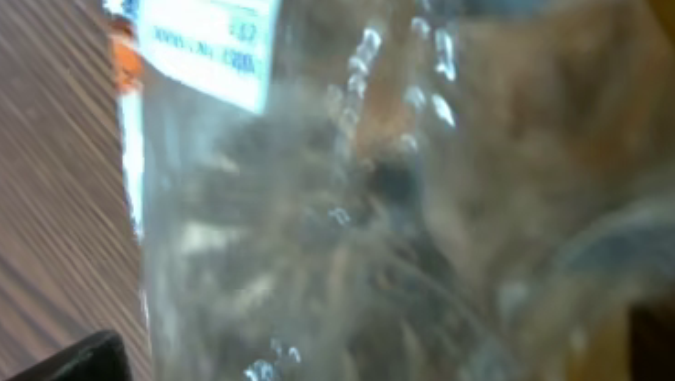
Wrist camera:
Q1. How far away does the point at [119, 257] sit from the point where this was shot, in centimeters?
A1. Approx. 17.1 centimeters

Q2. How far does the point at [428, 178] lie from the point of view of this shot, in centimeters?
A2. Approx. 11.1 centimeters

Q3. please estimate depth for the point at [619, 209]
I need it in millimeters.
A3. Approx. 97 millimeters

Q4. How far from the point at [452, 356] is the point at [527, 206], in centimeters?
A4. Approx. 3.5 centimeters

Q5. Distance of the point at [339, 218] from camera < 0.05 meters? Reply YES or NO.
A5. NO

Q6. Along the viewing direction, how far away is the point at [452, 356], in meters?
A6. Approx. 0.117 meters

